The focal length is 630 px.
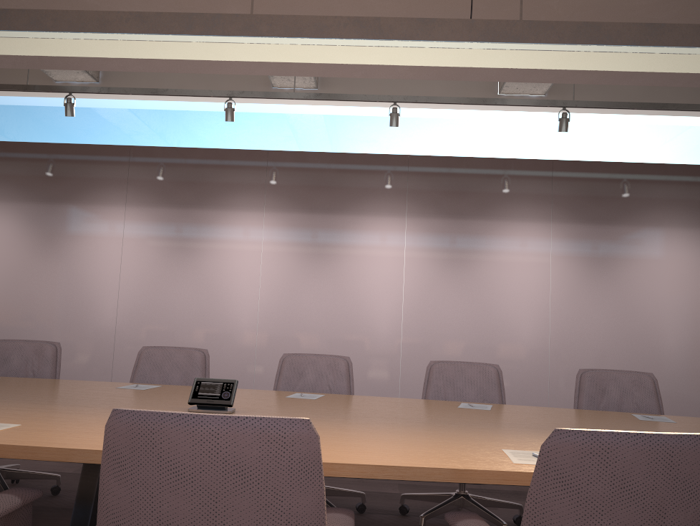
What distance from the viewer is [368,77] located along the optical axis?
4980 mm

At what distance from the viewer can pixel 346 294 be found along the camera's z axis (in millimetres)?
6843

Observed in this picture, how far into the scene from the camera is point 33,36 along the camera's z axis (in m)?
2.91

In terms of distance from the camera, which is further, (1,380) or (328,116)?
(328,116)

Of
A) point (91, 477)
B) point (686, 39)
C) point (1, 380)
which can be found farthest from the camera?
point (1, 380)

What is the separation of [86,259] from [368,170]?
3.27 m

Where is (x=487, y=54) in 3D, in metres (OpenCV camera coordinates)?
(0.62, -0.94, 2.87)

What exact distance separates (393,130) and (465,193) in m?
1.17

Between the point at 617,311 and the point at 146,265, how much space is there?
5085mm

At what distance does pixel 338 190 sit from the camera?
274 inches

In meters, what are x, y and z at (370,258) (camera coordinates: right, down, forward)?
(0.22, -0.05, 6.87)

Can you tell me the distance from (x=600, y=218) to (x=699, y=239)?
1.04 m

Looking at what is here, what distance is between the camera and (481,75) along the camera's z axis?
486 cm

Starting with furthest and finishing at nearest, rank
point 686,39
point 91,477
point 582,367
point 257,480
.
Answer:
1. point 582,367
2. point 686,39
3. point 91,477
4. point 257,480

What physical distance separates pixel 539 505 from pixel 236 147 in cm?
648

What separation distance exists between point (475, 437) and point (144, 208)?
550 cm

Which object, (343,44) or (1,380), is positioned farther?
(1,380)

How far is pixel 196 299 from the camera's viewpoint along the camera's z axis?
22.6 feet

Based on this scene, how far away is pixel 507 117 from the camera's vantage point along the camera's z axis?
7.30m

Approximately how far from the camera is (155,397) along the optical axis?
3.17 metres

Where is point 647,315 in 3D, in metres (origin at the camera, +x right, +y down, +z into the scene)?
(3.12, 0.55, 6.70)

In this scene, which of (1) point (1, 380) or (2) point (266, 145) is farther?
(2) point (266, 145)

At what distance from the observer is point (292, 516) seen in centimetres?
140
